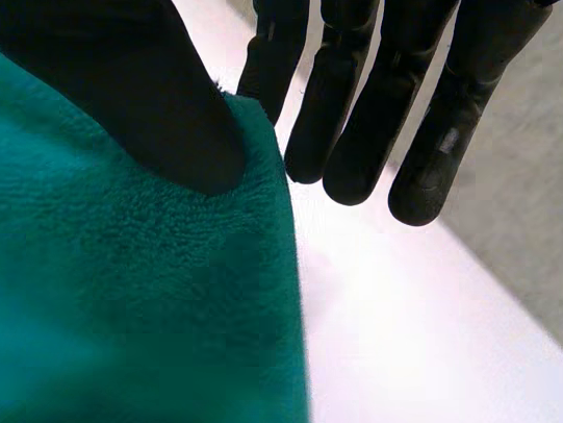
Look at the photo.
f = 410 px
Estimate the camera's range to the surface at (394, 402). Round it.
15 inches.
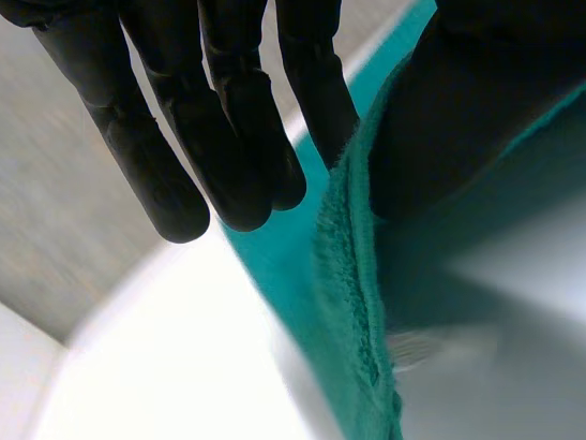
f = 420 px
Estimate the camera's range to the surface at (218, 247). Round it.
19 inches.
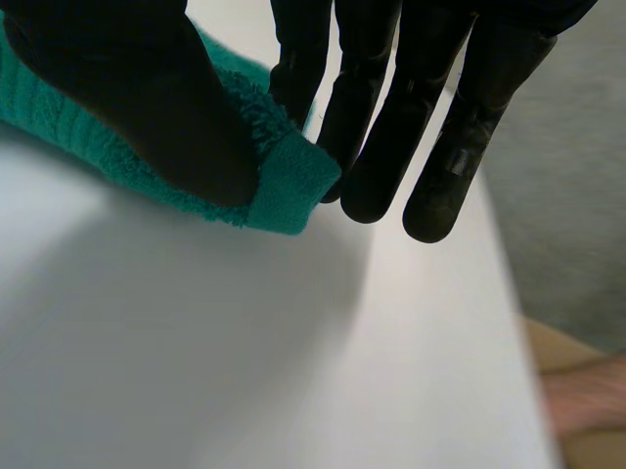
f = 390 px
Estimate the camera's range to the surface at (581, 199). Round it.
27 inches.
